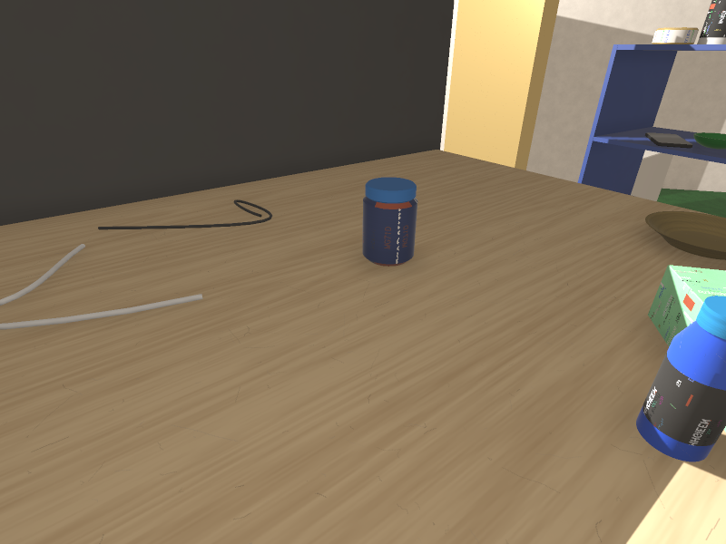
In this image, the depth of the point at <547, 320> is roughly 408 mm.
Ranking the jar seen at <389, 220> and the point at <508, 442> by depth, the farther comes out as the jar seen at <389, 220>.
The estimated distance from the jar seen at <389, 220> to the point at <404, 80> is 620 mm.
The point at <642, 412> has a depth from the camera of 288 mm.
